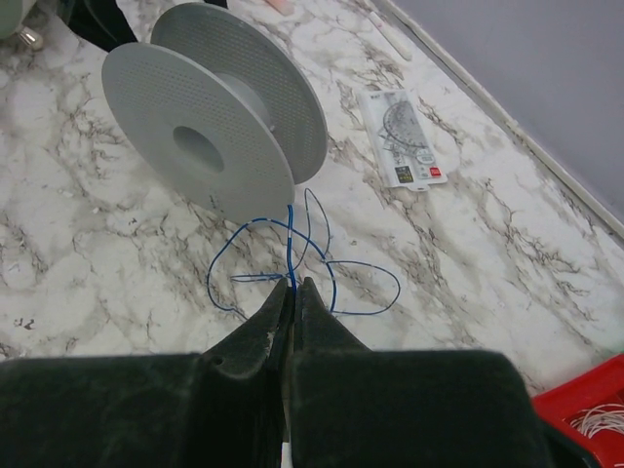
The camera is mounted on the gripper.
**Question:** I need to know which is nearer the camera, the spot at [267, 196] or the spot at [352, 246].
**Answer:** spot at [267, 196]

**Question:** How much farther from the viewer is the spot at [554, 164] than the spot at [549, 301] (metres)? Number only.
**Answer:** 0.102

**Question:** What is the true 3D distance from the spot at [267, 196] to the spot at [554, 164] (metres)? Number only.
**Answer:** 0.407

